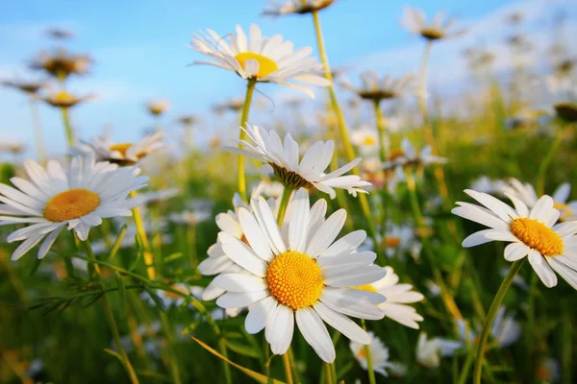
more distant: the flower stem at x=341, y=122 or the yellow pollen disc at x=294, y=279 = flower stem
